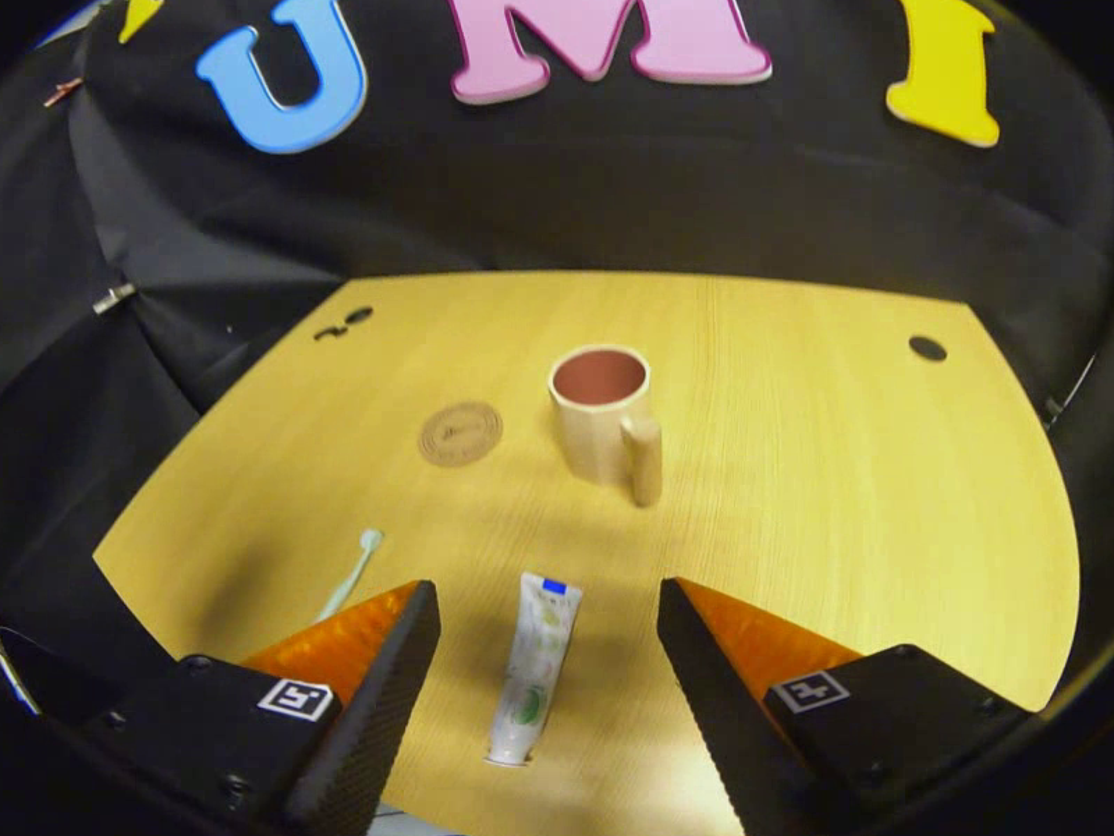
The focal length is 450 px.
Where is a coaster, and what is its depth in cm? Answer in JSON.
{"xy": [460, 434], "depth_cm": 45.4}
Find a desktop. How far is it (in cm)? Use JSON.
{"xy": [832, 489], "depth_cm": 30.7}
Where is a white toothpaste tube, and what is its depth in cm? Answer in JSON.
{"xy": [532, 669], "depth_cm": 23.5}
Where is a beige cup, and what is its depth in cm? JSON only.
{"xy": [603, 417], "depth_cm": 31.8}
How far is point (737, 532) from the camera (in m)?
0.302
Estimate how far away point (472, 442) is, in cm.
44.0
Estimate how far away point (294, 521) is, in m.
0.391
